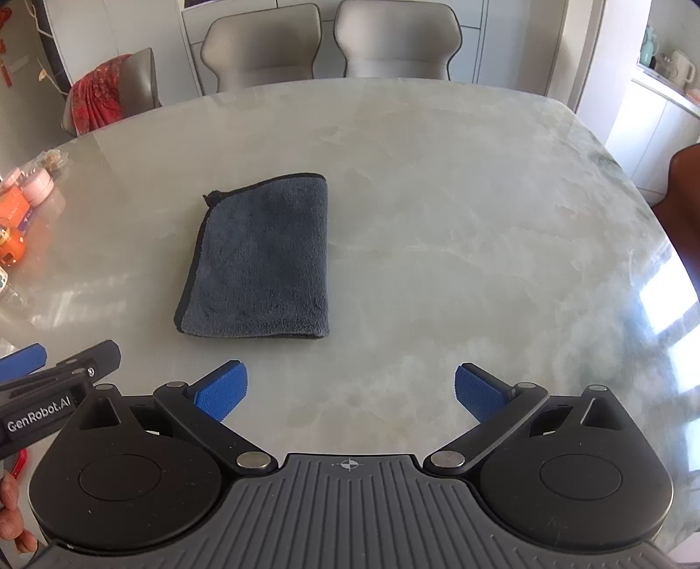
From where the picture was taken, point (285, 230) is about 0.320 m away.
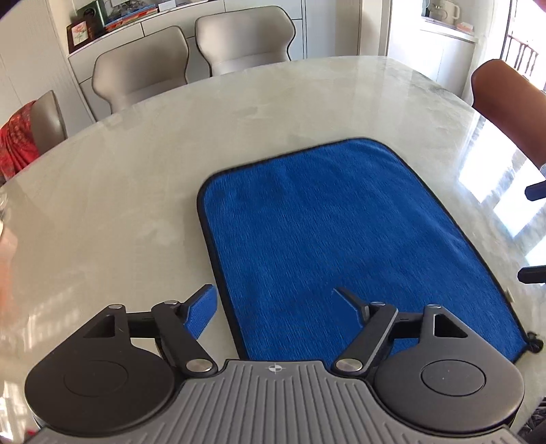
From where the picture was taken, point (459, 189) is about 0.304 m away.
